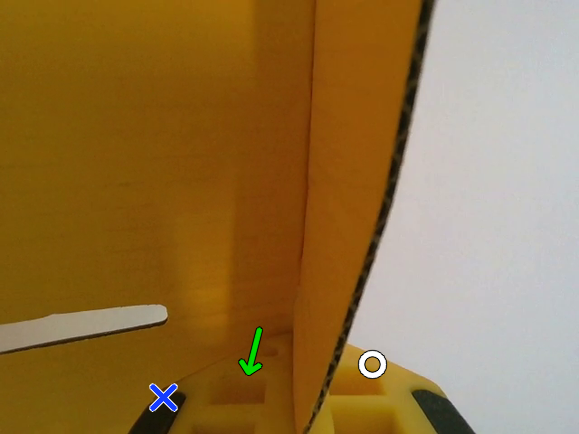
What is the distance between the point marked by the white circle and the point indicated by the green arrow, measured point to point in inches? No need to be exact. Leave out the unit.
1
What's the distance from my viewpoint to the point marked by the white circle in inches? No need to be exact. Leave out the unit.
3
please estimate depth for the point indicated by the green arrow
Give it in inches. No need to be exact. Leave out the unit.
3
